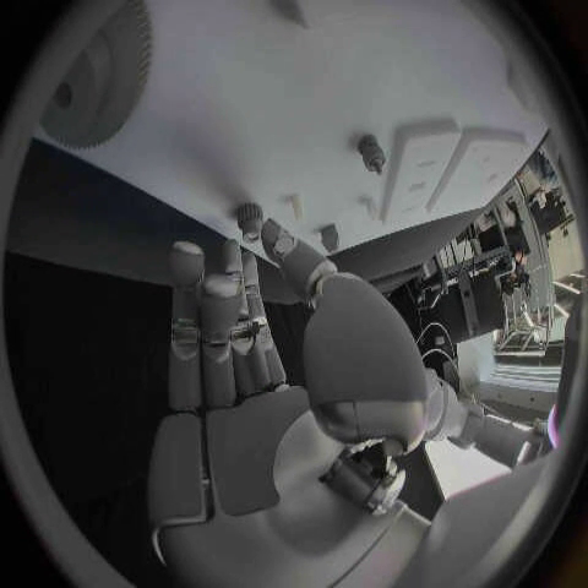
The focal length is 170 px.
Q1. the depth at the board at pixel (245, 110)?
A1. 6.0 centimeters

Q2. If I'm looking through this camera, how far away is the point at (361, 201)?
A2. 14.3 centimeters

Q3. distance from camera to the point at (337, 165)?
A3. 10.2 centimeters

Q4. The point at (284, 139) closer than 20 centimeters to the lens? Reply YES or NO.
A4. YES

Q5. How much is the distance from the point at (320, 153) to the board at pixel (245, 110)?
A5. 5.2 centimeters

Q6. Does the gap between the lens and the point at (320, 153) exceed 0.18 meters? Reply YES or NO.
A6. NO

